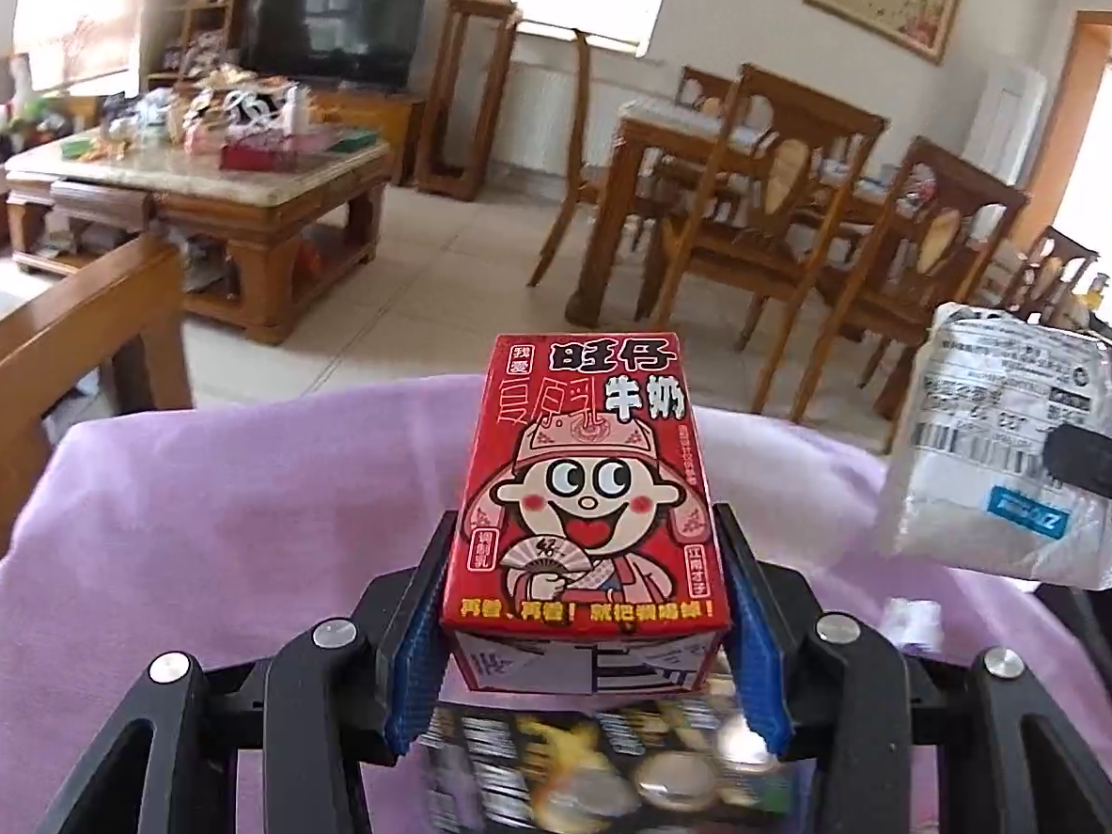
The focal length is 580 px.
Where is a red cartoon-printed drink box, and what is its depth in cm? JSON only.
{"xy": [582, 581], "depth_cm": 9.2}
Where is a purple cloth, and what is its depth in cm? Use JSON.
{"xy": [211, 534], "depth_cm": 19.6}
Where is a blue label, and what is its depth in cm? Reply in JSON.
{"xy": [1010, 505], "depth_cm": 14.3}
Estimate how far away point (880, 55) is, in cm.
279.6
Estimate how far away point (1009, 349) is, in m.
0.158
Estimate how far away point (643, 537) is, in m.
0.099
